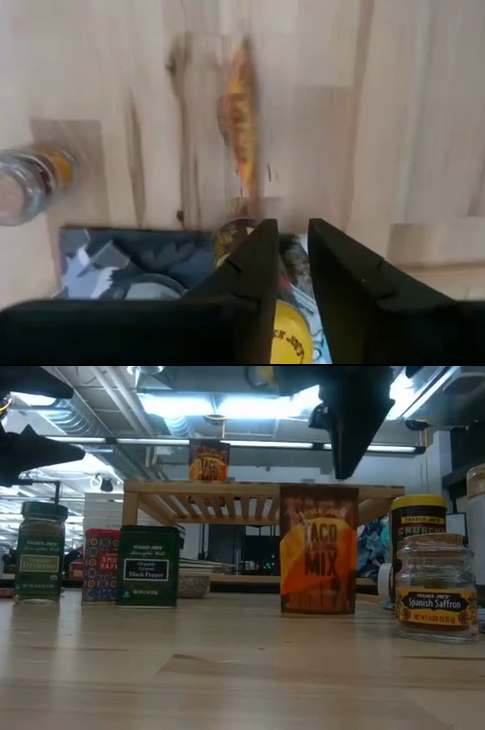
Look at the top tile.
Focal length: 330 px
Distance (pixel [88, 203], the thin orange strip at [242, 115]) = 12.5 cm
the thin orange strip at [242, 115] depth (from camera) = 23.2 cm
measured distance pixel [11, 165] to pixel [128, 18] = 11.1 cm
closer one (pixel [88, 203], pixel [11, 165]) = Pixel [11, 165]
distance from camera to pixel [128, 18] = 21.1 cm
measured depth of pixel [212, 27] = 21.6 cm
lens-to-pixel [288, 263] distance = 22.7 cm
